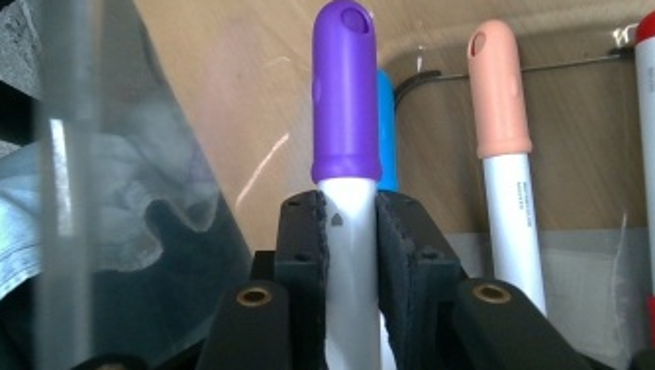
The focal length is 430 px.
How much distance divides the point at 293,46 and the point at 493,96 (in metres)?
0.09

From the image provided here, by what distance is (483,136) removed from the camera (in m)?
0.15

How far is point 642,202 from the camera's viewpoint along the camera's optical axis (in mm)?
149

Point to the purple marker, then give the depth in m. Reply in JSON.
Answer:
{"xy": [346, 98], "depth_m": 0.107}

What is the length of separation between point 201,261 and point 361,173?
12.3 cm

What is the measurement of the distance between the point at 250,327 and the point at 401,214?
0.143 ft

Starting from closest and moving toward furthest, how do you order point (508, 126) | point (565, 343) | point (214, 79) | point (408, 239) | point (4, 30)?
1. point (565, 343)
2. point (408, 239)
3. point (508, 126)
4. point (214, 79)
5. point (4, 30)

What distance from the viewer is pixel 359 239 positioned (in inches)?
3.95

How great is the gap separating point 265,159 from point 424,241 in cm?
11.7

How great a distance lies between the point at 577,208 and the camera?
15.5cm

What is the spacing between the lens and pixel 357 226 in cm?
10.1

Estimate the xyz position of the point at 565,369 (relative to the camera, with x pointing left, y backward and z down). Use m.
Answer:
(-0.031, -0.055, 0.024)

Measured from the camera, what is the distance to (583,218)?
154mm

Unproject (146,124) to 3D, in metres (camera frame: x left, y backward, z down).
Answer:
(0.089, -0.206, -0.030)

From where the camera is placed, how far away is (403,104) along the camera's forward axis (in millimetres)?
172

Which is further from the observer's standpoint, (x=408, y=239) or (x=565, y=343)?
(x=408, y=239)

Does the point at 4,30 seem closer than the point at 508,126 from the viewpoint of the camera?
No

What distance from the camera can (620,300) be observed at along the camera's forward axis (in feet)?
0.49
